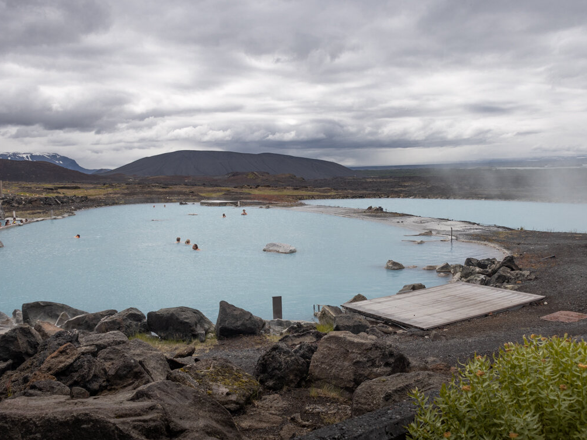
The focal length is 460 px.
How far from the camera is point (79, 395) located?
159 inches

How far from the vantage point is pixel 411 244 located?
25.5 meters

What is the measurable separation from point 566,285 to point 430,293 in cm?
354

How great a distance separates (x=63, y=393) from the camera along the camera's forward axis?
13.1ft

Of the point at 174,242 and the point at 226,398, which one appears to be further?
the point at 174,242

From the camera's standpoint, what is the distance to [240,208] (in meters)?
50.7

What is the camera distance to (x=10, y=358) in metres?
5.45

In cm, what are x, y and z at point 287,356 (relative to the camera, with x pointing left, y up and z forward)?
(7, -154, 520)

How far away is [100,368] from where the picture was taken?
4384mm

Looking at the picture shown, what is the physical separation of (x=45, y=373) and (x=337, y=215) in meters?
37.8

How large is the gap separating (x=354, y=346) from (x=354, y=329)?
3.48m

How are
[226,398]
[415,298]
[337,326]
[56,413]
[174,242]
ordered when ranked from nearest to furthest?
[56,413], [226,398], [337,326], [415,298], [174,242]

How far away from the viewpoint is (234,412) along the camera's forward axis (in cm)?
426

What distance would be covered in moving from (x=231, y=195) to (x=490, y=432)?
68024 mm

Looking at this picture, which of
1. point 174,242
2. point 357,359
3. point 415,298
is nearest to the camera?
point 357,359

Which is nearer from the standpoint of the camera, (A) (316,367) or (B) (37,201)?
(A) (316,367)

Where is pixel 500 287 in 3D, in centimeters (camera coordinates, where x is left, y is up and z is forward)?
(-531, -174, 1195)

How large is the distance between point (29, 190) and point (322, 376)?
247 ft

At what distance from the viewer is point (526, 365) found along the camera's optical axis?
2.34 meters

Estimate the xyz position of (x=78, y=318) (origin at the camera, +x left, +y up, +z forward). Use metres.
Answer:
(4.64, -2.12, 9.85)

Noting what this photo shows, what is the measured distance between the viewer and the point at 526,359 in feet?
7.83

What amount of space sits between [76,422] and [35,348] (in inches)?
130

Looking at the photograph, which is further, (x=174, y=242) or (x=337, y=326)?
(x=174, y=242)
